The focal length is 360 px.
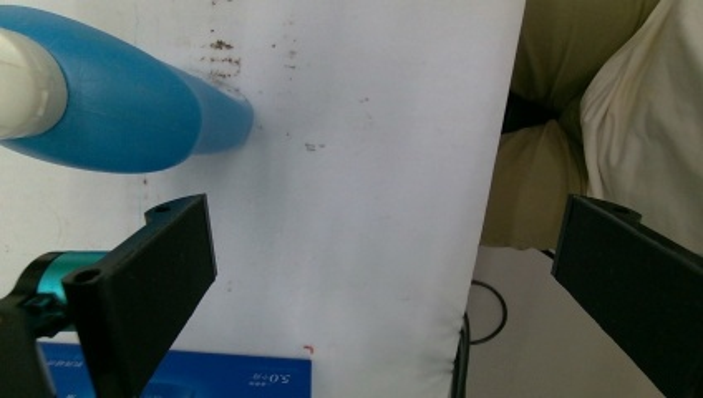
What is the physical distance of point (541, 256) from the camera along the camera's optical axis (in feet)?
3.721

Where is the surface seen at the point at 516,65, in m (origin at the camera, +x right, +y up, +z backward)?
(0.214, 0.174, -0.465)

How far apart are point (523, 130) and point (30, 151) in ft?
1.755

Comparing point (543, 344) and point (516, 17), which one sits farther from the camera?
point (543, 344)

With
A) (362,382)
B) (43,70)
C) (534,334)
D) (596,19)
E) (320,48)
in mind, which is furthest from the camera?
(534,334)

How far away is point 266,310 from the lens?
0.327 meters

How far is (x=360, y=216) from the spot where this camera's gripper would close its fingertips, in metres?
0.207

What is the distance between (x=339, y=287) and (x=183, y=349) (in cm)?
15.3

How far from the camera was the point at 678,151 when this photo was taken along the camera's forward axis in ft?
1.138

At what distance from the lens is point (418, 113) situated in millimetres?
304

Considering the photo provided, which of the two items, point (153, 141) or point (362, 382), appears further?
point (362, 382)

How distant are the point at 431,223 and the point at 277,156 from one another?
14.8 centimetres

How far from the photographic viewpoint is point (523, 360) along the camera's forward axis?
3.982ft

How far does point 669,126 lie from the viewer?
13.82 inches

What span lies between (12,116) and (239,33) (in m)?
0.203

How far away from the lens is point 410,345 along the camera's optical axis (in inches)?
13.84

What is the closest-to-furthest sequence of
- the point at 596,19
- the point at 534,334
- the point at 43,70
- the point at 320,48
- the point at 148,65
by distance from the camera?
the point at 43,70 < the point at 148,65 < the point at 320,48 < the point at 596,19 < the point at 534,334

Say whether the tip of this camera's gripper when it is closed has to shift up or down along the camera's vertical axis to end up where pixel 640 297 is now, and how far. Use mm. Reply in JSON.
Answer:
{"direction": "down", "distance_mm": 19}

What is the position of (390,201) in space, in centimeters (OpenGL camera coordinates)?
(3.4, -0.2, -31.8)

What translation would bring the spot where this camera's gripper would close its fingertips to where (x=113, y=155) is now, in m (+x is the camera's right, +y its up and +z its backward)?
(-0.097, 0.018, -0.020)

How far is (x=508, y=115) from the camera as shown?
536mm

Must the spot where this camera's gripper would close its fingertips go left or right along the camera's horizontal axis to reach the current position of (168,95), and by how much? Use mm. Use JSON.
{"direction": "left", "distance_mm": 80}

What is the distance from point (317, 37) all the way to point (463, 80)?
0.410 feet

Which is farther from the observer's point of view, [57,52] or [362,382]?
[362,382]

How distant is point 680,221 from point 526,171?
0.162 metres

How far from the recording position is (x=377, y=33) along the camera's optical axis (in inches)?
11.24

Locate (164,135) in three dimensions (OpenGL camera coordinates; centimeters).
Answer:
(-7.3, 2.5, -13.9)
